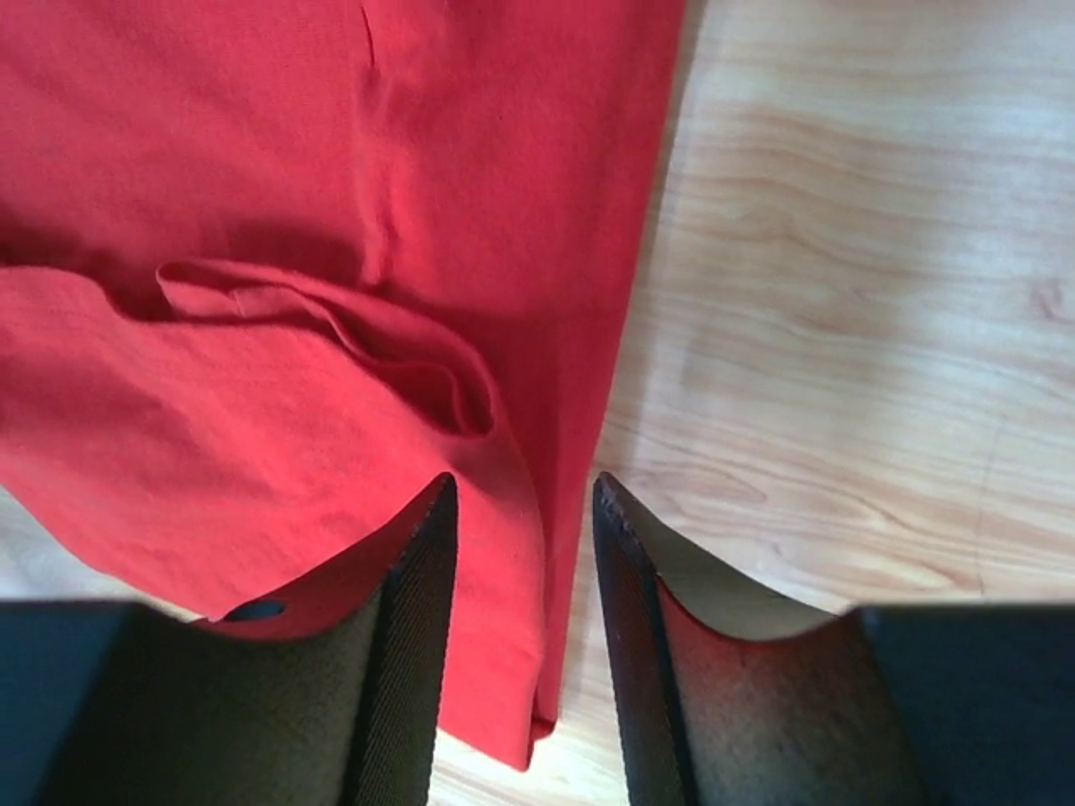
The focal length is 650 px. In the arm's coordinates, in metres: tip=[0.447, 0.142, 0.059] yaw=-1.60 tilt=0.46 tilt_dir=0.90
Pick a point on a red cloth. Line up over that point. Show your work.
Red cloth: pixel (319, 242)
Going straight down, the gripper lands at: (556, 437)
Offset right in the picture ≈ -0.064 m
Offset up in the picture ≈ 0.041 m
Picture right, in the arm's axes = (cos(yaw), sin(yaw)) = (cos(-1.60), sin(-1.60)) = (-0.029, -1.000)
Picture up, in the arm's axes = (-sin(yaw), cos(yaw)) = (1.000, -0.029)
Move = offset right * picture right + offset up * picture up = -0.064 * (-0.029, -1.000) + 0.041 * (1.000, -0.029) = (0.043, 0.063) m
New position = tip + move = (0.447, 0.142) + (0.043, 0.063) = (0.490, 0.205) m
Length of the move = sqrt(0.043^2 + 0.063^2) = 0.076 m
Lined up before the move (within 0.02 m)? 0.076 >= 0.02, so no
